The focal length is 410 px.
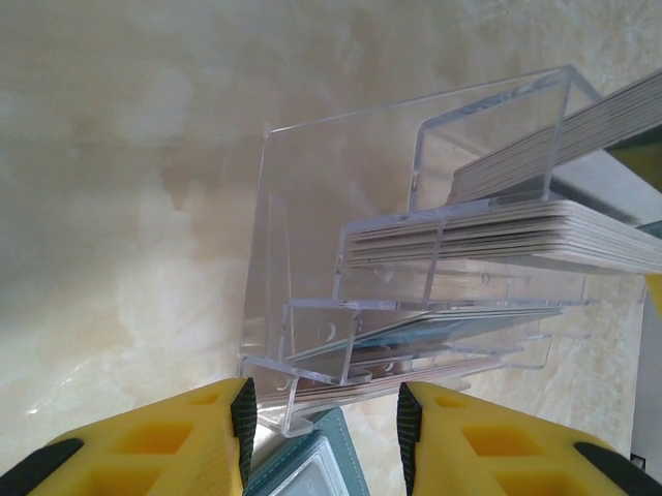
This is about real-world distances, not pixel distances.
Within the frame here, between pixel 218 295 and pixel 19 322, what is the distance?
5.5 centimetres

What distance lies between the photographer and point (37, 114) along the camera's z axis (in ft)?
0.333

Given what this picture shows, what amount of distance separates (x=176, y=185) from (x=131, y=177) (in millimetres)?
13

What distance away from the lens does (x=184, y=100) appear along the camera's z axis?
4.90 inches

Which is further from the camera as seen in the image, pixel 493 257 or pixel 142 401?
pixel 142 401

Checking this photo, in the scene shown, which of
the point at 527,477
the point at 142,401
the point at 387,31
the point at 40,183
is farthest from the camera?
the point at 387,31

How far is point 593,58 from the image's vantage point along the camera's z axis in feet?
1.088

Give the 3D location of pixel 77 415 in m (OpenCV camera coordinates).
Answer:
(-0.070, 0.047, 0.114)

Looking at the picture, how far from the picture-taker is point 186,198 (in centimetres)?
12.8

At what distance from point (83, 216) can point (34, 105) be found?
29 millimetres

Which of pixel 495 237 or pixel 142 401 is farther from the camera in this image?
pixel 142 401

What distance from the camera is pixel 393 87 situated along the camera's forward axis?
183mm

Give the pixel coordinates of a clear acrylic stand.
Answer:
(310, 207)

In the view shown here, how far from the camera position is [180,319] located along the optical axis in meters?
0.131

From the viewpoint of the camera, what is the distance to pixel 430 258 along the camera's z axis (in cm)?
9.1

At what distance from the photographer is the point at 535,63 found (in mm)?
269

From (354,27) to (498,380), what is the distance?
0.240 metres

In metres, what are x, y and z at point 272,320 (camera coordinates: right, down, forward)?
(-0.019, 0.026, 0.154)
